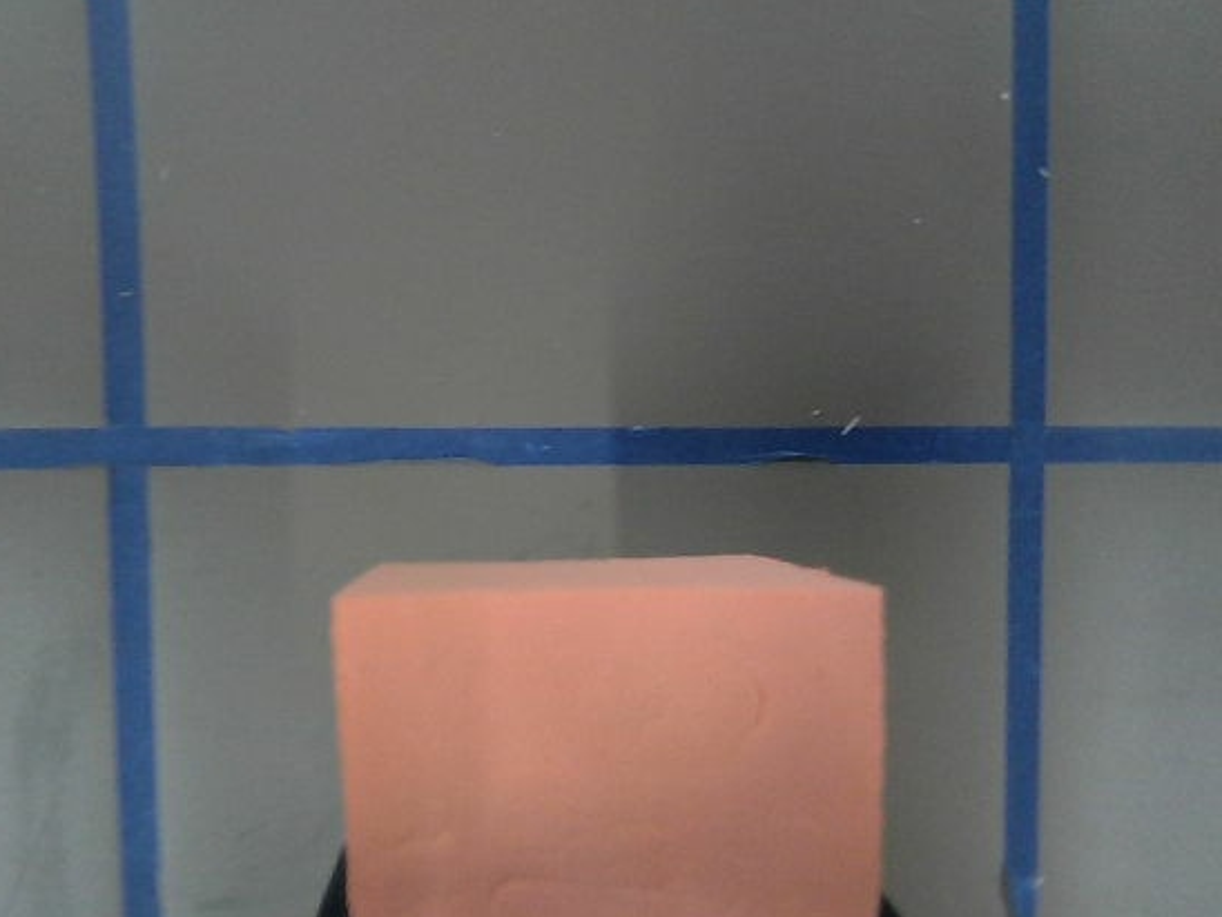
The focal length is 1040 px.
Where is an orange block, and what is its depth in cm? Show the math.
Location: (614, 761)
Edge pixels: (346, 800), (879, 800)
Span in the image = 879 - 346 = 533 px
Real span ~ 6.2 cm
Depth = focal length * real span / span in the image = 1040 * 6.2 / 533 = 12.1 cm
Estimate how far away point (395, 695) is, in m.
0.118
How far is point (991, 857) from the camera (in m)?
0.286
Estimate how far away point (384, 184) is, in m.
0.259
